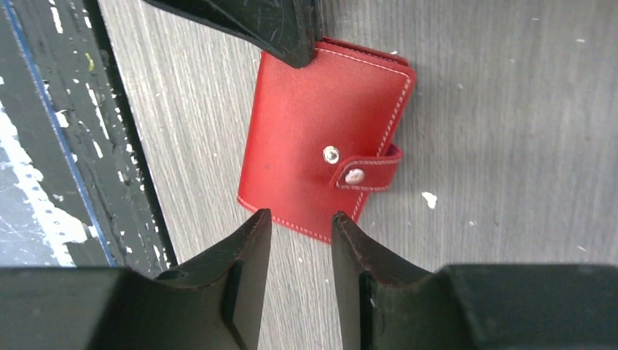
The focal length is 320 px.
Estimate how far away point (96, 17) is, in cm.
19.4
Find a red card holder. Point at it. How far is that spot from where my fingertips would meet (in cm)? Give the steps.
Where the fingertips would meet: at (298, 217), depth ≈ 14.9 cm
Red card holder: at (323, 158), depth ≈ 16.5 cm
Ahead = object depth - fingertip depth = 16.5 - 14.9 = 1.6 cm
Right of the fingertips ≈ 1.2 cm
Down from the fingertips ≈ -2.9 cm
Distance = √(ahead² + right² + down²) = √(1.6² + 1.2² + (-2.9)²) = 3.5 cm
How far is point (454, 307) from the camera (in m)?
0.035
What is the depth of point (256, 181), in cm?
18.4
